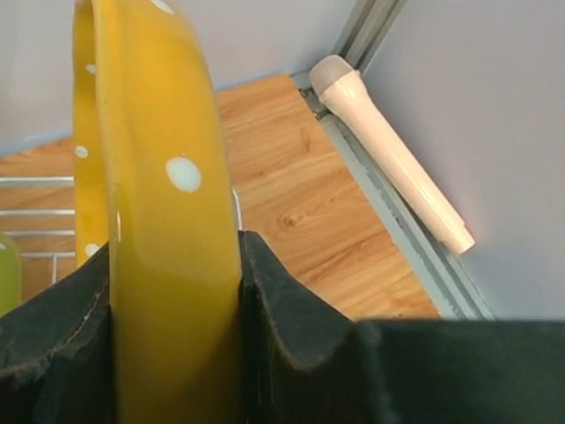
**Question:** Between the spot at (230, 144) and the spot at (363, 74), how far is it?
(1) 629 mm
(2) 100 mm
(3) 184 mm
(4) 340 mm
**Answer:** 3

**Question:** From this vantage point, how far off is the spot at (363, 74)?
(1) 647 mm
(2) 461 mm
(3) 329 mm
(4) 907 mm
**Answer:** 1

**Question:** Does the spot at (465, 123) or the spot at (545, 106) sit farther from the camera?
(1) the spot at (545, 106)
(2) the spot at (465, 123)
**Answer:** 2

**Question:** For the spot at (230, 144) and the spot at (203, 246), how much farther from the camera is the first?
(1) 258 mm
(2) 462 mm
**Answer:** 2

